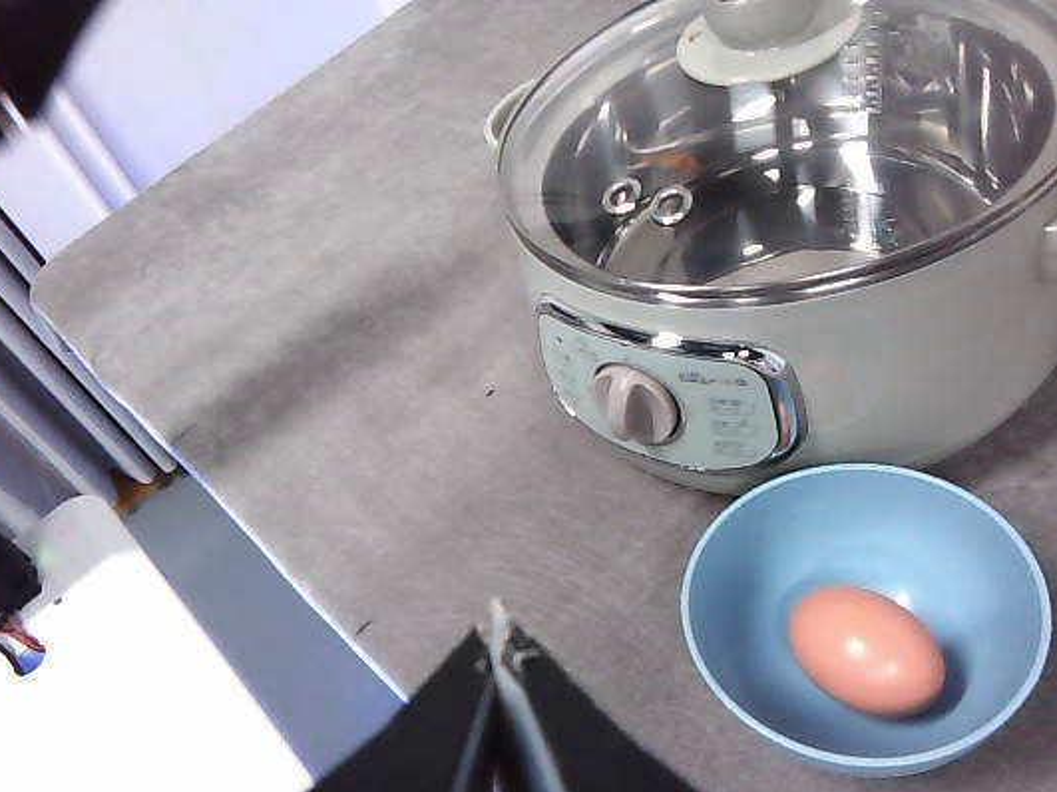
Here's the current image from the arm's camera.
- I'm curious how wide the brown egg near column 866, row 649 is. Measure in millimeters. Leave out the unit.
= 42
- Compare the depth of the plate near column 743, row 599 and the lid near column 783, row 162. Which is farther?
= lid
